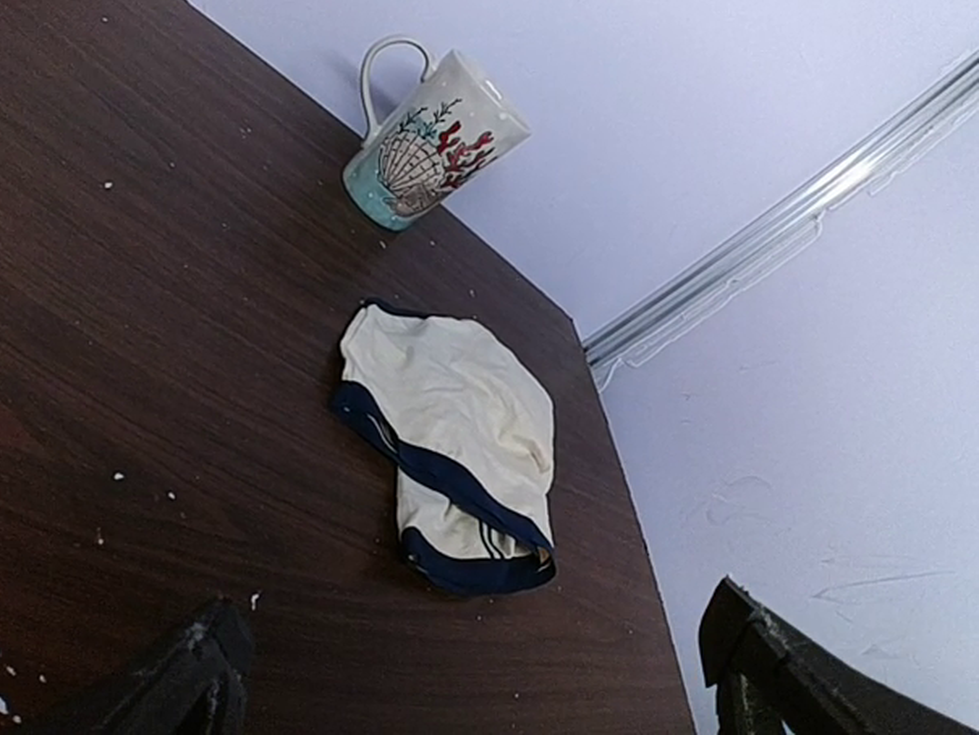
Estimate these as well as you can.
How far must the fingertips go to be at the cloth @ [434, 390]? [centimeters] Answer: 23.5
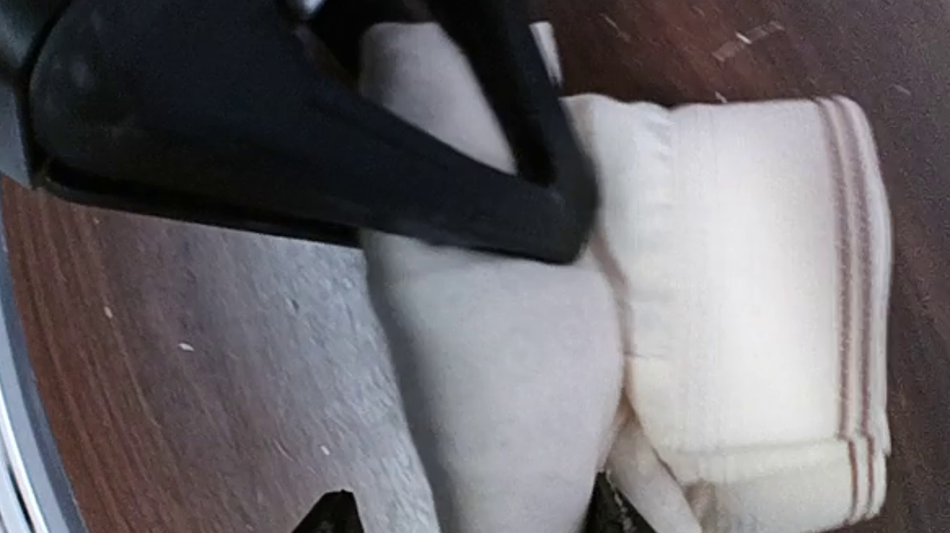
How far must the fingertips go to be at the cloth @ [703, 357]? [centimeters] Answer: 5.2
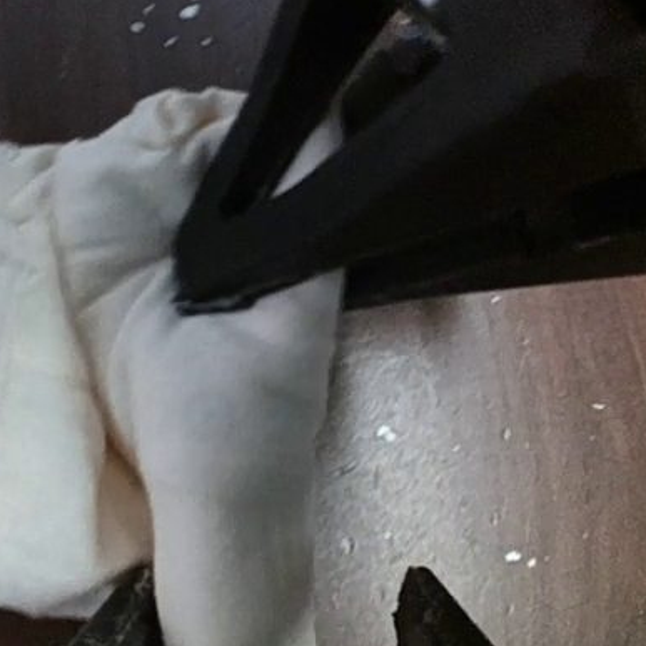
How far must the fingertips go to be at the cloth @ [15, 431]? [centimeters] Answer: 5.5
